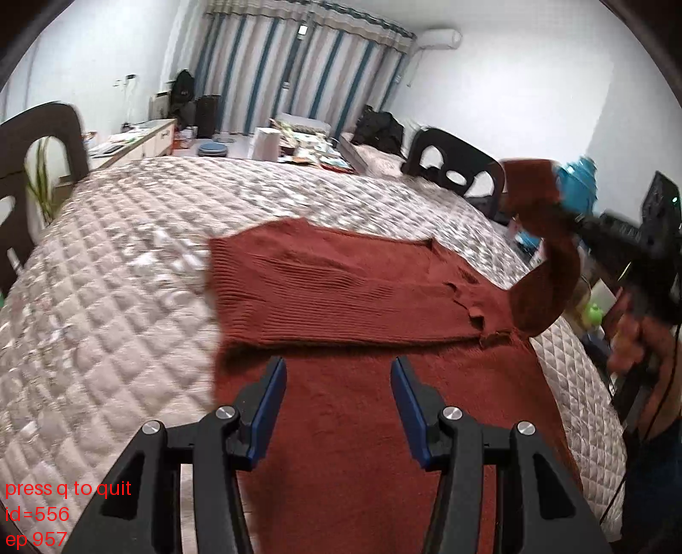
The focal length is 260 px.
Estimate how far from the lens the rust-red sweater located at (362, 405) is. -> About 6.3 inches.
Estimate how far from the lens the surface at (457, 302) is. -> 10.6 inches or so.
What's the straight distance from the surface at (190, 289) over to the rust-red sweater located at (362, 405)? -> Around 6.4 inches.
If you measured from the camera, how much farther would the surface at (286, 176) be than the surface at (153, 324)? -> Looks like 10.4 inches.
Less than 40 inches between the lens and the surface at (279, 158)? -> no
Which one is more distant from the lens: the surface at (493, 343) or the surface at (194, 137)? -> My answer is the surface at (194, 137).
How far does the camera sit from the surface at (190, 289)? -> I'd say 7.7 inches.
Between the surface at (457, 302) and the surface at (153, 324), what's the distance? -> Somewhere around 11.5 inches.
